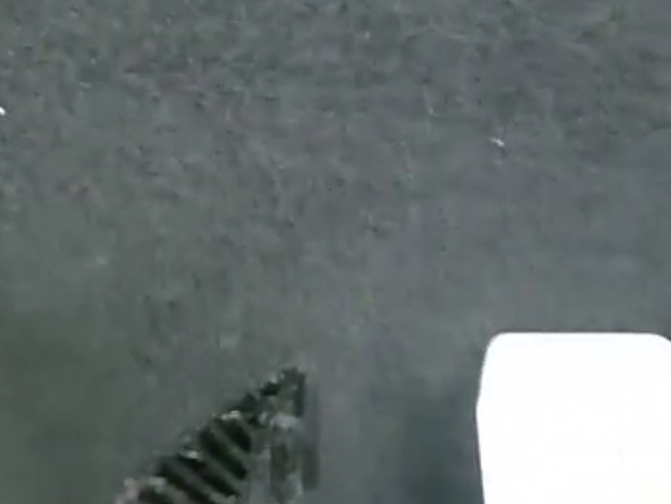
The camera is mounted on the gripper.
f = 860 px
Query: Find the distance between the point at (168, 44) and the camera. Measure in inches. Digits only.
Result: 5.2
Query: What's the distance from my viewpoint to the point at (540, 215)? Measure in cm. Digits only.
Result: 13.0
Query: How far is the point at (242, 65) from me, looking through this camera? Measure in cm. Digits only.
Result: 13.0
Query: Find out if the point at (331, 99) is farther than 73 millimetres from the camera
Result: yes
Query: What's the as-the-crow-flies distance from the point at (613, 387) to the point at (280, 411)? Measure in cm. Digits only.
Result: 5.2
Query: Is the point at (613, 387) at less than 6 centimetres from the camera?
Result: no
